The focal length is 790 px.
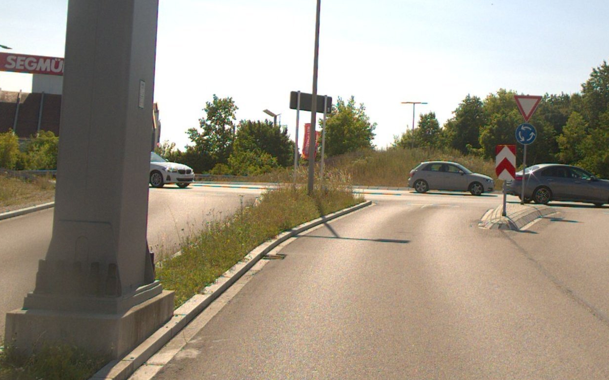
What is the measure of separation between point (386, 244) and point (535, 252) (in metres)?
2.41

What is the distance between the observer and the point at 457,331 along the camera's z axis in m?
6.73

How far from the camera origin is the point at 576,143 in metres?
77.0

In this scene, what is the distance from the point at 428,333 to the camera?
6732mm

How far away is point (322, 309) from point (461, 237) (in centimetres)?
742

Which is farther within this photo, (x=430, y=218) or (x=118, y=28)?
(x=430, y=218)

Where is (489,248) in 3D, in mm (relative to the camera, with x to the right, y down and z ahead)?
(3029, 920, 12881)

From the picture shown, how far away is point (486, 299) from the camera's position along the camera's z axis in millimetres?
8238

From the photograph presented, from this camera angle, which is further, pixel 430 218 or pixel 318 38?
pixel 318 38

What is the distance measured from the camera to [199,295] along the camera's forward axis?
7.93 meters

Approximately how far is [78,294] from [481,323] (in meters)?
3.50

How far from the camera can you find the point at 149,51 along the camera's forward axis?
6.27 m

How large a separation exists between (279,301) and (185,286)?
953 millimetres

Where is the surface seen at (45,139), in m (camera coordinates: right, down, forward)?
(-22.46, -4.23, 70.25)

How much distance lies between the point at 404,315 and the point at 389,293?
4.01ft

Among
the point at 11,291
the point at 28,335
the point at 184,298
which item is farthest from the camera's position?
the point at 11,291

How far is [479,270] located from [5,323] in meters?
5.94

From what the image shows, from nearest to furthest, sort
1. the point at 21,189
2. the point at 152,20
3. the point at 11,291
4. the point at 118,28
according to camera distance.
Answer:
the point at 118,28 → the point at 152,20 → the point at 11,291 → the point at 21,189

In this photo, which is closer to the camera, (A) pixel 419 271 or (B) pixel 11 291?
(B) pixel 11 291

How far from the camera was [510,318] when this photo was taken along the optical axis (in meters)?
7.40

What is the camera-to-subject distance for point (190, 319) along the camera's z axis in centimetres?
705

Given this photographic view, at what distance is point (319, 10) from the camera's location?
2226 centimetres

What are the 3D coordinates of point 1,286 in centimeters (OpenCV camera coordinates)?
(-319, 96, 862)
